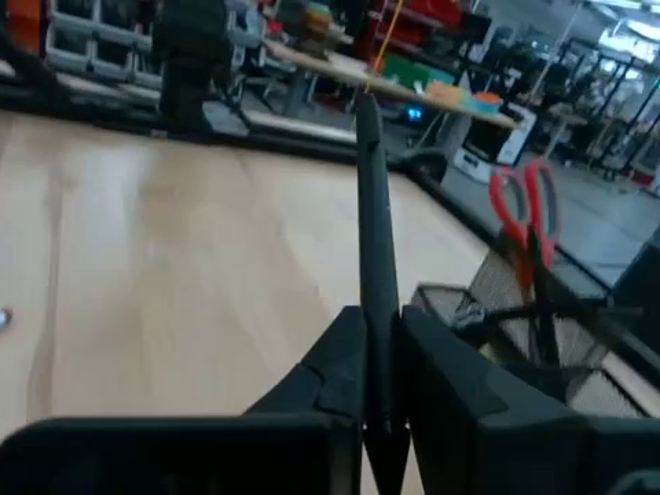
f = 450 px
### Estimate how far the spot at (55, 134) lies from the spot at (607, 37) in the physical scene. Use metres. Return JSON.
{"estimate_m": 5.55}

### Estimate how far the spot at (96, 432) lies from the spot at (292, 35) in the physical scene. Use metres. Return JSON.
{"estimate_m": 2.73}

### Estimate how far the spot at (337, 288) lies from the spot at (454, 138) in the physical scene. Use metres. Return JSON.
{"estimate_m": 3.02}

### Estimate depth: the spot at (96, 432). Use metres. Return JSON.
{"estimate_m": 0.03}

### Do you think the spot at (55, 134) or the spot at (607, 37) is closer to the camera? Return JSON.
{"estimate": "spot at (55, 134)"}

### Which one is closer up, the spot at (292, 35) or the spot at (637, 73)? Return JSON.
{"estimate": "spot at (292, 35)"}

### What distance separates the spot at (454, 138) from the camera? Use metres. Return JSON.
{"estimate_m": 3.16}

